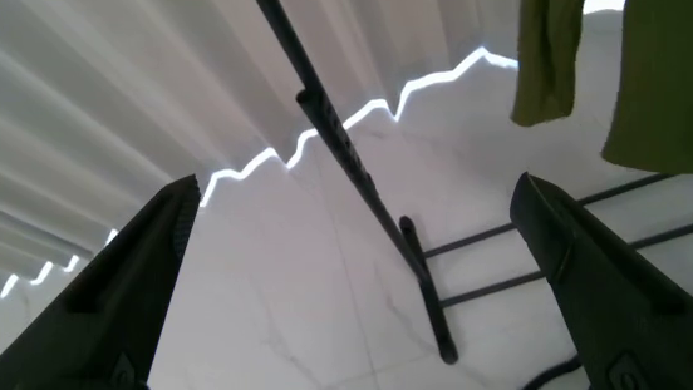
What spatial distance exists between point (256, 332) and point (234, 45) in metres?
0.833

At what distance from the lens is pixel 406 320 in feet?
3.480

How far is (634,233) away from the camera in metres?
0.977

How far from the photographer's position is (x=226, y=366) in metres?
1.151

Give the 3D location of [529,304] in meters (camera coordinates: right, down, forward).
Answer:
(0.429, 0.259, 0.982)

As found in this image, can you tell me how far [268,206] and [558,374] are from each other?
0.948m

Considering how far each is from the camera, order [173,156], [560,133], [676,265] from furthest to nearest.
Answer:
[173,156]
[560,133]
[676,265]

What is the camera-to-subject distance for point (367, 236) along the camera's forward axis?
1.218m

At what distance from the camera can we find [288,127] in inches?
55.94

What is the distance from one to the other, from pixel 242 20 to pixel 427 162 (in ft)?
2.206

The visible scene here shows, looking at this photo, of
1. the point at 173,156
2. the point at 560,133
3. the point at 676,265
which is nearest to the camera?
the point at 676,265

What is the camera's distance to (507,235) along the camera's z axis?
1.074 m

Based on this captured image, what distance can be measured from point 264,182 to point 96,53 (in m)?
0.647

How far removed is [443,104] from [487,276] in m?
0.594

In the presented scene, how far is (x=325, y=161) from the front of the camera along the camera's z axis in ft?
4.611

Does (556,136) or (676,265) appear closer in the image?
(676,265)

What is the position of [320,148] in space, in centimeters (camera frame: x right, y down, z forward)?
(-9.4, -16.2, 143.8)

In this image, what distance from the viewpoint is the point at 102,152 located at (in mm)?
1240

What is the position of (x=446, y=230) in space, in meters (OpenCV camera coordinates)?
(0.273, 0.099, 1.144)

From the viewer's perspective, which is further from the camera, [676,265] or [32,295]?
[32,295]

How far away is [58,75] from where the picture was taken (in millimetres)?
1012

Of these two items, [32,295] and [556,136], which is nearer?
[556,136]

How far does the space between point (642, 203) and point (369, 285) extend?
0.694 meters
